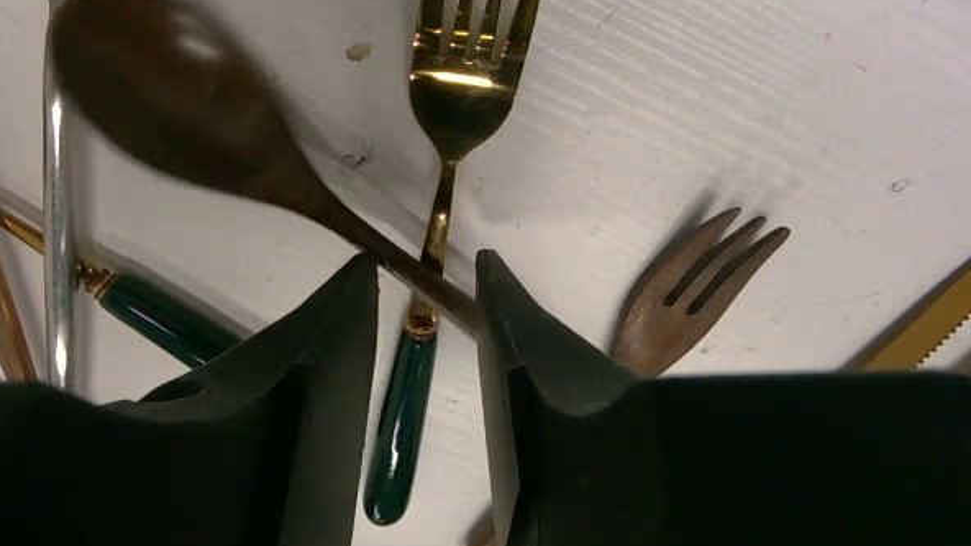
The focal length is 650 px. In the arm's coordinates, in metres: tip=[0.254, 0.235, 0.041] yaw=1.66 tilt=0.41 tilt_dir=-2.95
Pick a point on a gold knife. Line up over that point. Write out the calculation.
Gold knife: at (920, 333)
Spot straight below the gripper: (430, 237)
Error right in the picture ~ 0.129 m
Error up in the picture ~ -0.031 m
Picture right, in the arm's axes = (cos(yaw), sin(yaw)) = (cos(1.66), sin(1.66)) = (-0.089, 0.996)
Picture up, in the arm's axes = (-sin(yaw), cos(yaw)) = (-0.996, -0.089)
Move = error right * picture right + error up * picture up = 0.129 * (-0.089, 0.996) + (-0.031) * (-0.996, -0.089) = (0.019, 0.131) m
Target = tip + move = (0.254, 0.235) + (0.019, 0.131) = (0.273, 0.366) m
Distance to move = sqrt(0.019**2 + 0.131**2) = 0.132 m
Lined up before the move (within 0.02 m)? 0.132 >= 0.02, so no
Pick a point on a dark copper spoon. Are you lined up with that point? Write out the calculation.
Dark copper spoon: at (168, 95)
Spot straight below the gripper: (430, 237)
Error right in the picture ~ -0.054 m
Error up in the picture ~ 0.040 m
Picture right, in the arm's axes = (cos(yaw), sin(yaw)) = (cos(1.66), sin(1.66)) = (-0.089, 0.996)
Picture up, in the arm's axes = (-sin(yaw), cos(yaw)) = (-0.996, -0.089)
Move = error right * picture right + error up * picture up = -0.054 * (-0.089, 0.996) + 0.040 * (-0.996, -0.089) = (-0.035, -0.057) m
Target = tip + move = (0.254, 0.235) + (-0.035, -0.057) = (0.219, 0.178) m
Distance to move = sqrt((-0.035)**2 + (-0.057)**2) = 0.067 m
Lined up (within 0.02 m)? 0.067 >= 0.02, so no
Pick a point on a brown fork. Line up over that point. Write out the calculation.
Brown fork: at (692, 276)
Spot straight below the gripper: (430, 237)
Error right in the picture ~ 0.065 m
Error up in the picture ~ -0.011 m
Picture right, in the arm's axes = (cos(yaw), sin(yaw)) = (cos(1.66), sin(1.66)) = (-0.089, 0.996)
Picture up, in the arm's axes = (-sin(yaw), cos(yaw)) = (-0.996, -0.089)
Move = error right * picture right + error up * picture up = 0.065 * (-0.089, 0.996) + (-0.011) * (-0.996, -0.089) = (0.005, 0.066) m
Target = tip + move = (0.254, 0.235) + (0.005, 0.066) = (0.259, 0.301) m
Distance to move = sqrt(0.005**2 + 0.066**2) = 0.066 m
Lined up before the move (within 0.02 m)? 0.066 >= 0.02, so no
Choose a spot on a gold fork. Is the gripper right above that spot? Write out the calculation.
Gold fork: at (466, 63)
Spot straight below the gripper: (430, 237)
Error right in the picture ~ 0.009 m
Error up in the picture ~ 0.045 m
Picture right, in the arm's axes = (cos(yaw), sin(yaw)) = (cos(1.66), sin(1.66)) = (-0.089, 0.996)
Picture up, in the arm's axes = (-sin(yaw), cos(yaw)) = (-0.996, -0.089)
Move = error right * picture right + error up * picture up = 0.009 * (-0.089, 0.996) + 0.045 * (-0.996, -0.089) = (-0.046, 0.005) m
Target = tip + move = (0.254, 0.235) + (-0.046, 0.005) = (0.208, 0.240) m
Distance to move = sqrt((-0.046)**2 + 0.005**2) = 0.046 m
Lined up (within 0.02 m)? 0.046 >= 0.02, so no
